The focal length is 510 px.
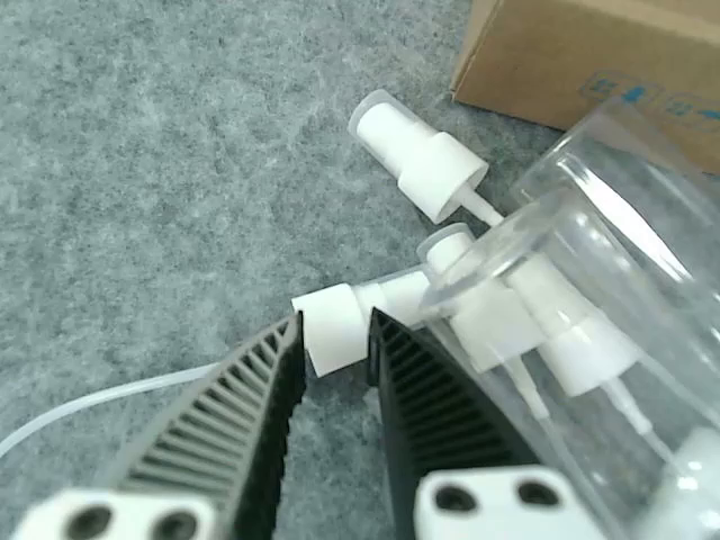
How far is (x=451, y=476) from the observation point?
0.267 ft

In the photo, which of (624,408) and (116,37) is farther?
(116,37)

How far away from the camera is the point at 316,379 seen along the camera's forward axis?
0.167 metres

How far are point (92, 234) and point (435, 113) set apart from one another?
124 millimetres

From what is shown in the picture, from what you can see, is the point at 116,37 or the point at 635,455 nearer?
the point at 635,455

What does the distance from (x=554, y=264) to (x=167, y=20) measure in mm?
161

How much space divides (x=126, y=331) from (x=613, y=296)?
0.493 feet

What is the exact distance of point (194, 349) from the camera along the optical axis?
0.161 metres

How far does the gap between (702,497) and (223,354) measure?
142 mm

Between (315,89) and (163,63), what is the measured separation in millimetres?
55

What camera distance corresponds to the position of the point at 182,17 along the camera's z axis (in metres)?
0.188

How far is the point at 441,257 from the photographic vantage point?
0.520 ft

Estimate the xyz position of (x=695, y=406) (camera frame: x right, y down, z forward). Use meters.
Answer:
(0.095, 0.038, 0.145)

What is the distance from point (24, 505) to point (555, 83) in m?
0.210

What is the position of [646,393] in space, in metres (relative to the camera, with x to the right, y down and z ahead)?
(0.082, 0.034, 0.146)

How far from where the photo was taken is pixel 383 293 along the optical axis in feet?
0.519

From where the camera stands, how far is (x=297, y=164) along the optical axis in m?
0.174

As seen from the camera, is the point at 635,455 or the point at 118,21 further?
the point at 118,21

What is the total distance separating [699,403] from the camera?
0.145 meters

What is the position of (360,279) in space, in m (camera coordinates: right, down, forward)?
(-0.001, 0.002, 0.168)

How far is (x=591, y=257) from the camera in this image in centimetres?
15.3
